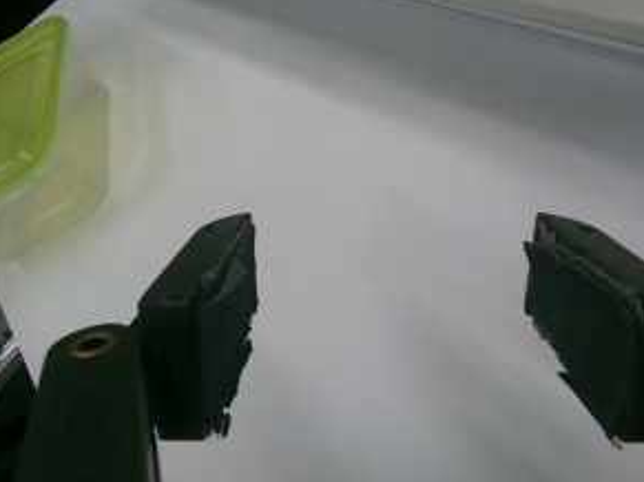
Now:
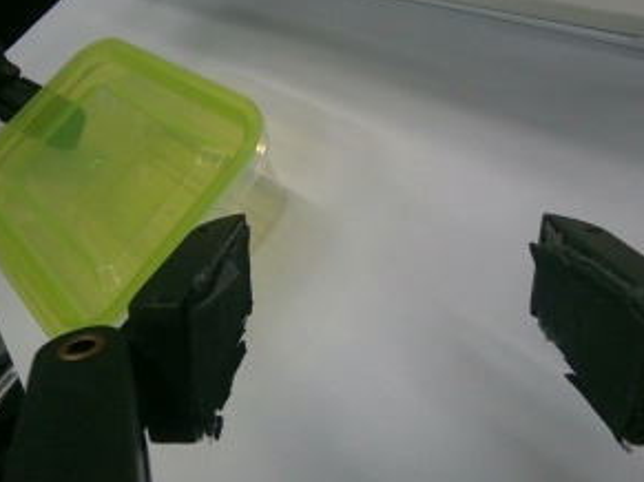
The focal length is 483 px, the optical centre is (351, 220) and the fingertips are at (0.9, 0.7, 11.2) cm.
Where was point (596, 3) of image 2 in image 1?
[633, 17]
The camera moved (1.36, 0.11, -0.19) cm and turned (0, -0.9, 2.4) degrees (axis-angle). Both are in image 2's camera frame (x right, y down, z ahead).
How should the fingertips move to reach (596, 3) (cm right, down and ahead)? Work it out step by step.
Same point in image 1: (633, 17)
Lens distortion: small
With the camera's turn undone = (633, 17) rotated by (0, 0.9, -2.4) degrees = (634, 3)
Parallax in x = 634 - 596 = 38 px
Pixels from centre = 634 - 351 = 283 px
Depth = (focal length * move right - pixels from centre * move ahead) / parallax = (483 * 1.36 - 283 * (-0.19)) / 38 = (656.88 - (-53.77)) / 38 = 710.65 / 38 = 18.7 cm
Right of the camera ≈ 9.6 cm
Down from the camera ≈ -8.5 cm
Offset = (right, down, depth) - fingertips = (9.6, -8.5, 18.7) - (0.9, 0.7, 11.2) = (8.7, -9.2, 7.5) cm
Would closing now pinch that exact spot? no
